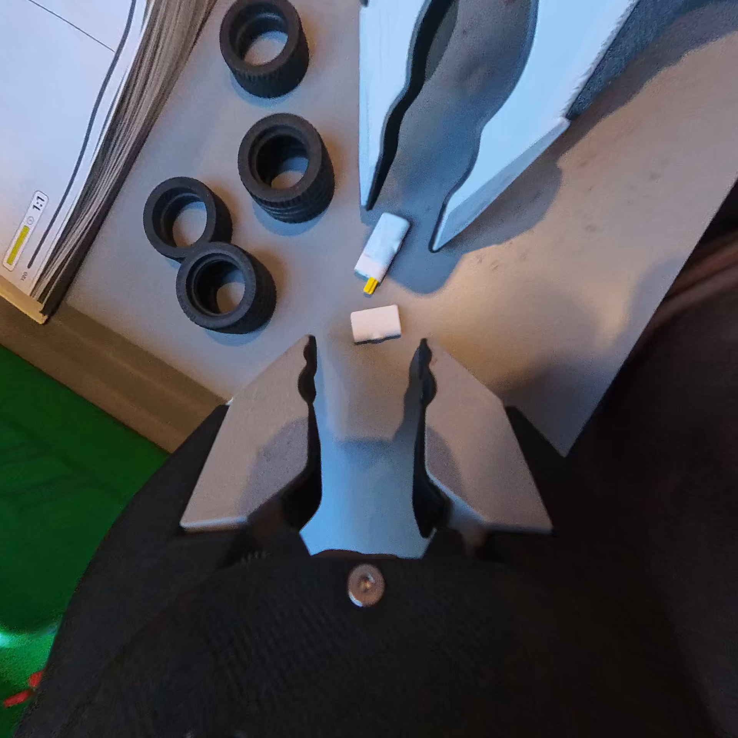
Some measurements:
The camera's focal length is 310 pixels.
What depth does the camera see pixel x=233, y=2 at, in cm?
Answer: 16.9 centimetres
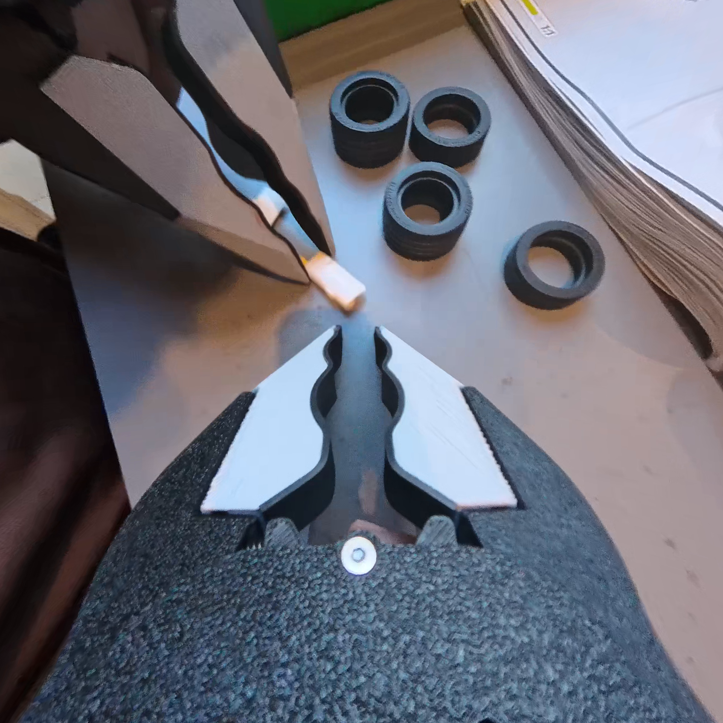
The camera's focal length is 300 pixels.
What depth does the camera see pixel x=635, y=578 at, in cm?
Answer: 12.8 centimetres
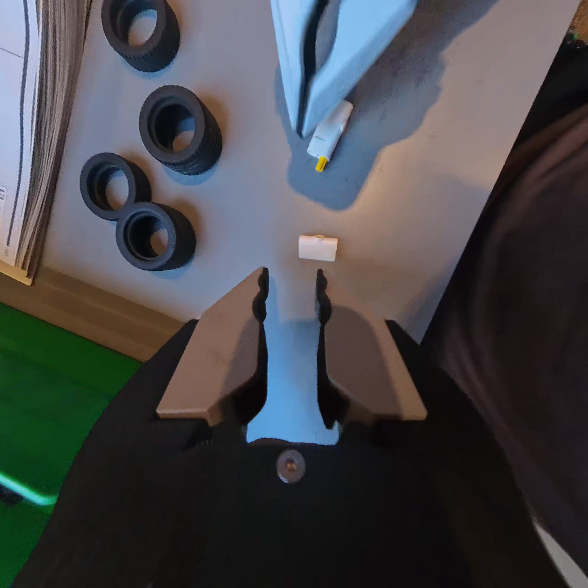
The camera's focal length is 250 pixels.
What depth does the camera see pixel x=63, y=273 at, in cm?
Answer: 19.0 centimetres
